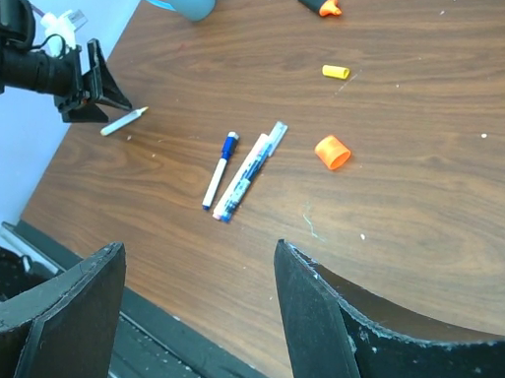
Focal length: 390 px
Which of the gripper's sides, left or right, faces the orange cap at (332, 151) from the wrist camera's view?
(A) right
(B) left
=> A
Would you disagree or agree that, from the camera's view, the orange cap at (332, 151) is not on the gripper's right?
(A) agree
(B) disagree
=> B
